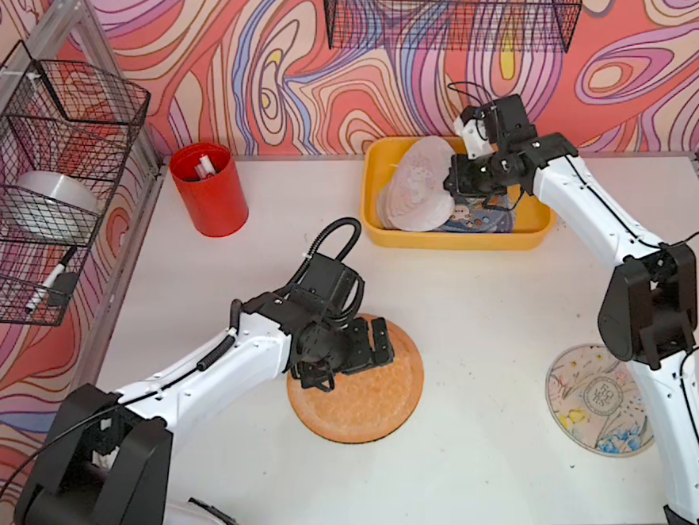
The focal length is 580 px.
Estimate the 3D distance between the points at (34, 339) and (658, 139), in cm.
122.1
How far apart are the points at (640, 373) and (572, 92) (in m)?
0.66
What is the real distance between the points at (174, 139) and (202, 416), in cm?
85.5
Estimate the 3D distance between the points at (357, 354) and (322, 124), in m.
0.57
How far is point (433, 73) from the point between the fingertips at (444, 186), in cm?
25.0
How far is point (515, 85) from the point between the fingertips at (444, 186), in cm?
28.6
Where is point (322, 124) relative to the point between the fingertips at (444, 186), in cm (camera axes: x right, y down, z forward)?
-24.0, -13.7, 18.9
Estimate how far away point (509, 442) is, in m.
0.87
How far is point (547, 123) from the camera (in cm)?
120.8
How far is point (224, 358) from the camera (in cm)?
54.1
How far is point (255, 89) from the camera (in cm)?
113.6
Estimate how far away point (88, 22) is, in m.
0.98
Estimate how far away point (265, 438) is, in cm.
87.4
